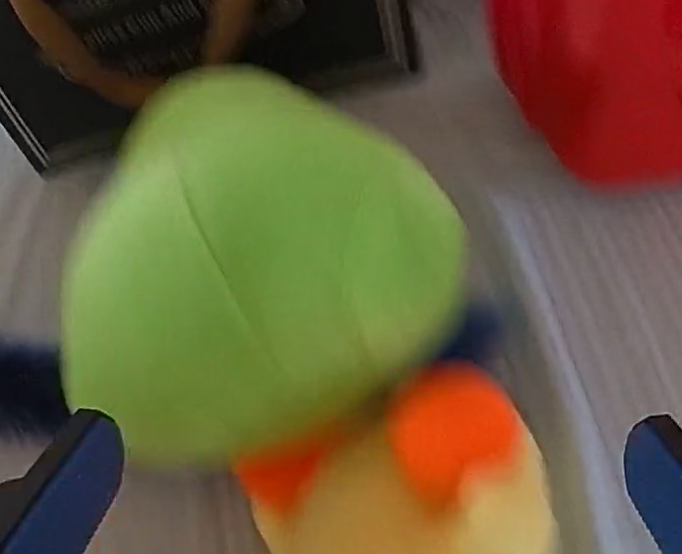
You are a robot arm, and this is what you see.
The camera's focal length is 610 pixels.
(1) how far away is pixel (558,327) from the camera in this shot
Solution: Approximately 26.7 centimetres
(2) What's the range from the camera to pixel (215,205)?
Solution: Approximately 17.6 centimetres
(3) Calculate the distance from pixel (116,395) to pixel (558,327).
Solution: Approximately 19.1 centimetres
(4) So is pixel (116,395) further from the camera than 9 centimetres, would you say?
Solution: Yes
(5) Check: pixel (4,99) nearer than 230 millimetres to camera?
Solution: No
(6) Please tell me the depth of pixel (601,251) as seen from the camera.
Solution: Approximately 28.3 centimetres
